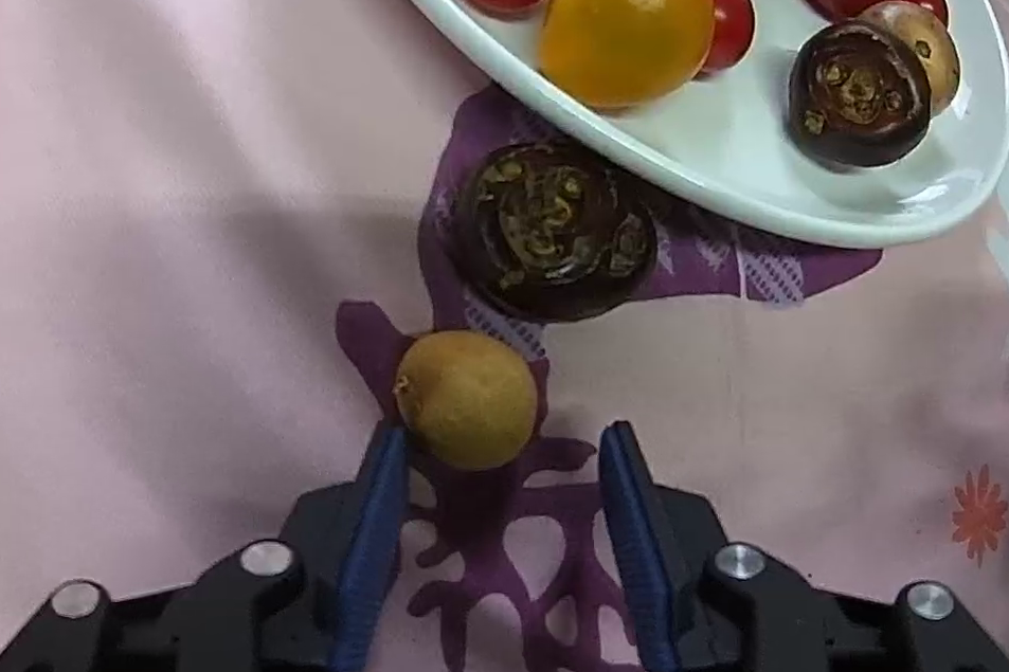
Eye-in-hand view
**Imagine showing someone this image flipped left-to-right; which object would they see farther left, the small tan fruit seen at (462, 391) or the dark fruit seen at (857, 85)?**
the dark fruit

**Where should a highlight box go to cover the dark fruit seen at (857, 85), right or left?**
right

